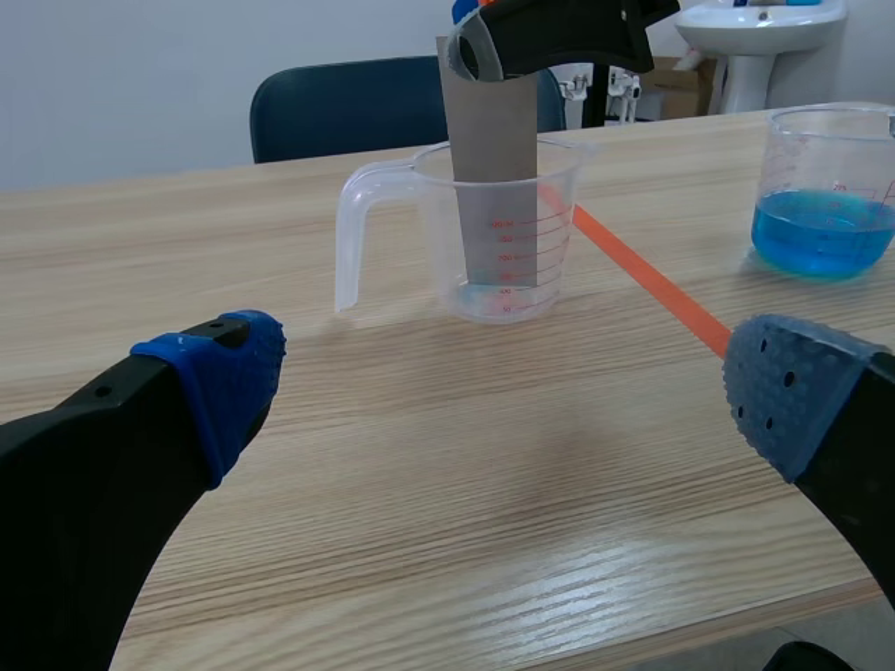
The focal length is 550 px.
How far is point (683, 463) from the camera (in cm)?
22.0
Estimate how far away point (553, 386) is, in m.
0.265
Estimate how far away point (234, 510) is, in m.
0.211
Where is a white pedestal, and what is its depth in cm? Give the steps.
Location: (747, 70)
Edges: (728, 81), (768, 87)
Span in the image = √((768 − 728)² + (87 − 81)²) = 40 px
Physical span ≈ 16.0 cm
Distance = focal length × physical span / span in the image = 550 × 16.0 / 40 = 220.0 cm
